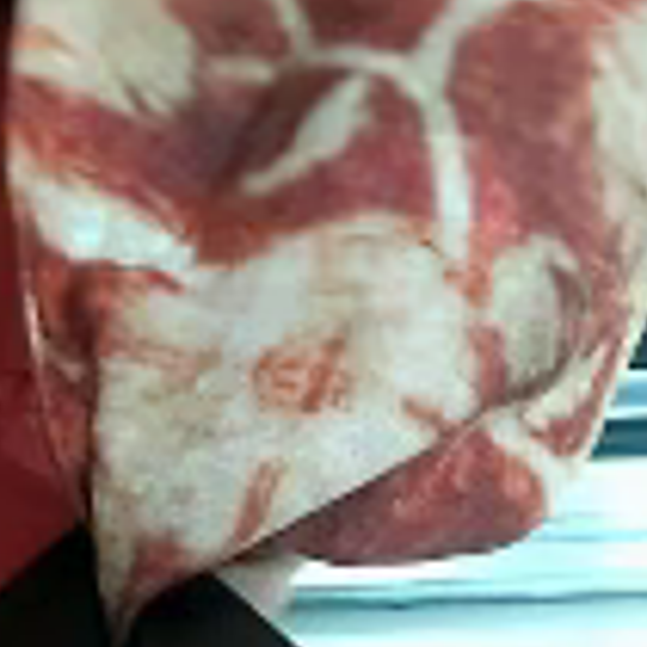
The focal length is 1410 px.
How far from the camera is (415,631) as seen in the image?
1.340ft

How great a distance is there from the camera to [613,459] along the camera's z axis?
40.1 cm

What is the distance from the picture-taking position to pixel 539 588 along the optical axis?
40.7 centimetres

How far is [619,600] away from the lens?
1.339ft

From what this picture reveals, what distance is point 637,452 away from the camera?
1.318ft

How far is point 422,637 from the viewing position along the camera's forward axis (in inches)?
16.09

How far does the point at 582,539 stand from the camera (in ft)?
1.326
